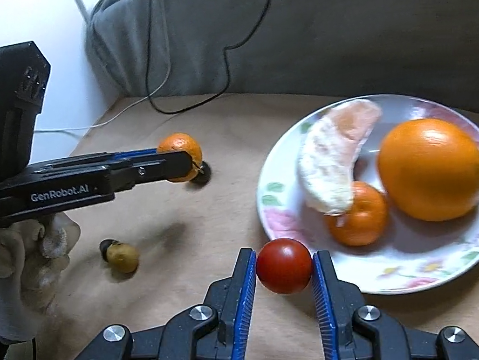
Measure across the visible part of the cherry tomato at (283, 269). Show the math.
Actual size ≈ 2.5 cm
Edges: (283, 238), (283, 294)
Size in the image = 294 - 238 = 56 px
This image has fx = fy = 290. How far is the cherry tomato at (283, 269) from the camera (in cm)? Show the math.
Depth = focal length · actual size / size in the image = 290 · 2.5 / 56 = 12.9 cm
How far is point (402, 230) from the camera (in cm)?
18.0
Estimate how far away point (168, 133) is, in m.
0.358
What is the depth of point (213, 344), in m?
0.069
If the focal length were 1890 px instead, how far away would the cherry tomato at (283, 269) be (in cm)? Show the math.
Depth = focal length · actual size / size in the image = 1890 · 2.5 / 56 = 84.4 cm
